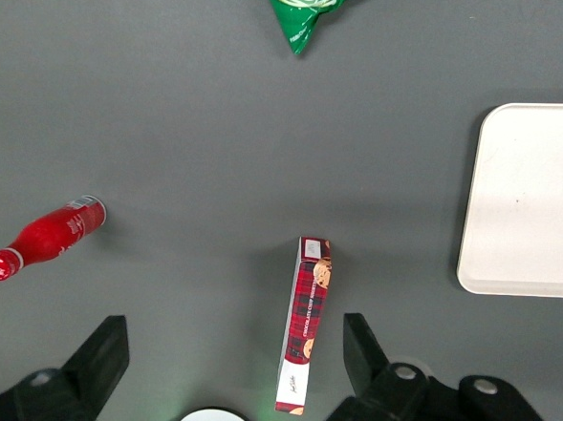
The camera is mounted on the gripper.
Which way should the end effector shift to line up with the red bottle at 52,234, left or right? left
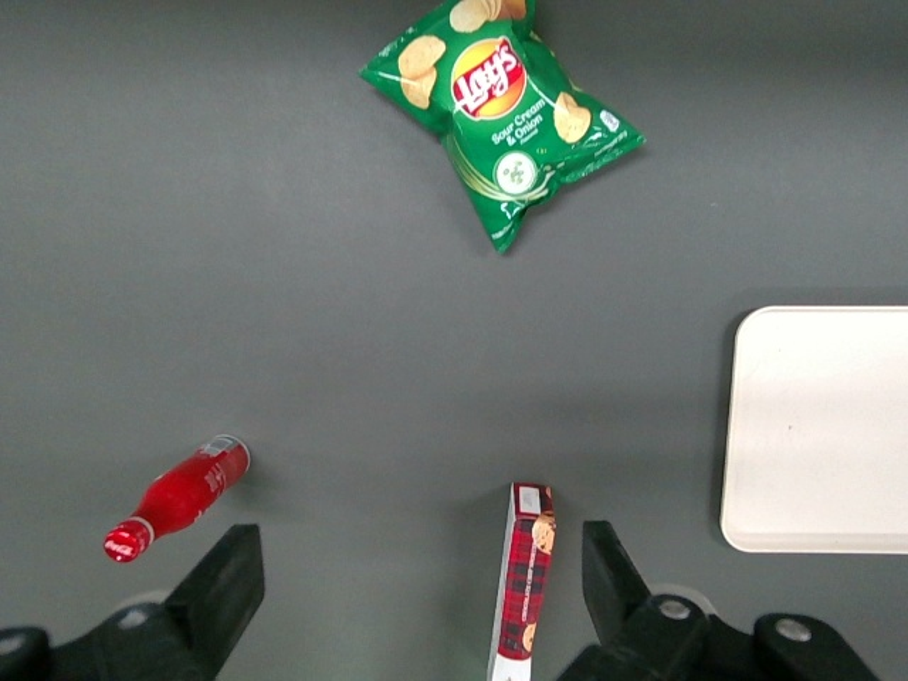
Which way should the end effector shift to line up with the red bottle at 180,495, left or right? left
